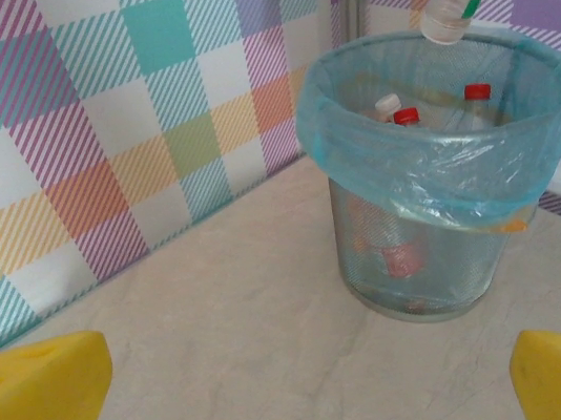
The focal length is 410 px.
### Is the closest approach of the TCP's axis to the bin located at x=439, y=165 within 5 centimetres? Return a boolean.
false

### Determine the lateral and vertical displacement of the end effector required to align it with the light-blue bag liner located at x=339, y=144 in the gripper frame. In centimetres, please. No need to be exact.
right 3, down 5

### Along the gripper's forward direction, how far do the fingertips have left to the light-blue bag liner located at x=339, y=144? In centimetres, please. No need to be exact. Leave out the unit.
30

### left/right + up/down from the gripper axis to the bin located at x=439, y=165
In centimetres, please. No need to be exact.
right 11, down 5

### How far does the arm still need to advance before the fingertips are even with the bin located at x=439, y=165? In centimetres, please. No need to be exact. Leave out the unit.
25

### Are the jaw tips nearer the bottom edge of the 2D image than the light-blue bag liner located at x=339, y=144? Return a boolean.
true

